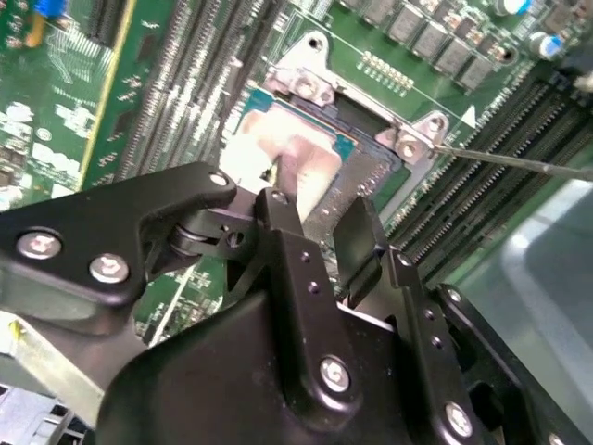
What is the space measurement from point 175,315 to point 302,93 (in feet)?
0.47

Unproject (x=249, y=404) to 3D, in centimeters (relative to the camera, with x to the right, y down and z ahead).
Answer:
(-0.7, 3.0, 5.9)

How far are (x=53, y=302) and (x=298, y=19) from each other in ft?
0.38

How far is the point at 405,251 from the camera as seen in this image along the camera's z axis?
176 millimetres

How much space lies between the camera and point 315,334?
0.07m

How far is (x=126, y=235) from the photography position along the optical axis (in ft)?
0.24

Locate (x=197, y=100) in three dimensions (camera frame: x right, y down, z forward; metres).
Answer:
(-0.038, -0.046, 0.143)

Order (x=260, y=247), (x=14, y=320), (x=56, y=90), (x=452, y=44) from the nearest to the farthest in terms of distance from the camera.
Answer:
1. (x=14, y=320)
2. (x=260, y=247)
3. (x=452, y=44)
4. (x=56, y=90)

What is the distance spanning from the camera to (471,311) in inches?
4.58

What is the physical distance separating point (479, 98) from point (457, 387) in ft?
0.36

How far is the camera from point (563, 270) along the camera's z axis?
144 mm

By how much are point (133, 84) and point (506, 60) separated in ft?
0.44

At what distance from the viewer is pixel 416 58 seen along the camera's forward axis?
13.3cm

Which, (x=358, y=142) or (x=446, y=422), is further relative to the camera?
(x=358, y=142)

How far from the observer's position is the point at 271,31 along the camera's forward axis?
5.14 inches

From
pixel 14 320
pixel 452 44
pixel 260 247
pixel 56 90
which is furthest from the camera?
pixel 56 90

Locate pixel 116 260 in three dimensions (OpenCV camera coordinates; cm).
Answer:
(-3.3, 0.8, 6.8)

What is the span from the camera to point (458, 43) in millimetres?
125

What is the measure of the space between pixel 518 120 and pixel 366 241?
7.6 cm

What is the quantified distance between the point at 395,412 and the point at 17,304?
2.81 inches

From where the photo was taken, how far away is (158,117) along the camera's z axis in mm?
146

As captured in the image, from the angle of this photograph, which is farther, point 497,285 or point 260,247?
point 497,285

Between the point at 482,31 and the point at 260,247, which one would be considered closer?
the point at 260,247
